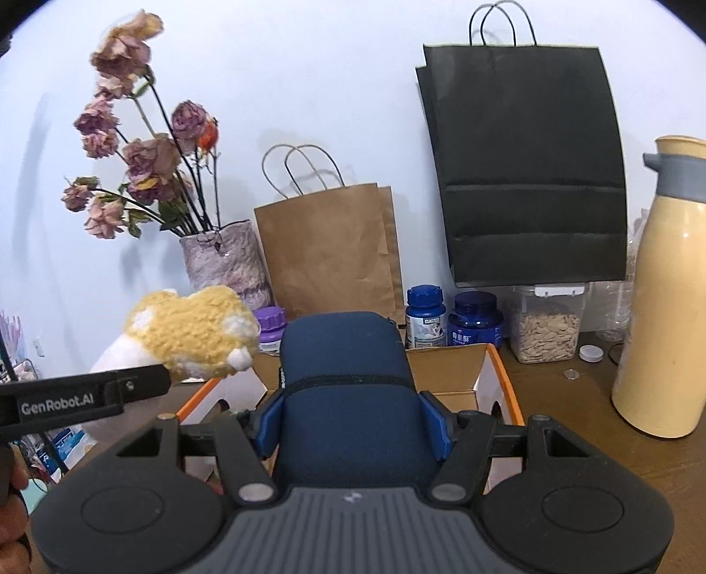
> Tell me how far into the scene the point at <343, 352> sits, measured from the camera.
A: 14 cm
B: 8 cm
A
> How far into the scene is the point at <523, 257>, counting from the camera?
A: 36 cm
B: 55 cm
A
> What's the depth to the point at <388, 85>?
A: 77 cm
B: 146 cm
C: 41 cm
C
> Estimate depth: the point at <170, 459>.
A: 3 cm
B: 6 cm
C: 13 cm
B
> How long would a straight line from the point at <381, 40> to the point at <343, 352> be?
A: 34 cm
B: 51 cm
B
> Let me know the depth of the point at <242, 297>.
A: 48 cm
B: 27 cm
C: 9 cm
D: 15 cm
A
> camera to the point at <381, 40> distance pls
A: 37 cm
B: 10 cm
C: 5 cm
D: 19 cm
A
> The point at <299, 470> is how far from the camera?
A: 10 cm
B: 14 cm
A
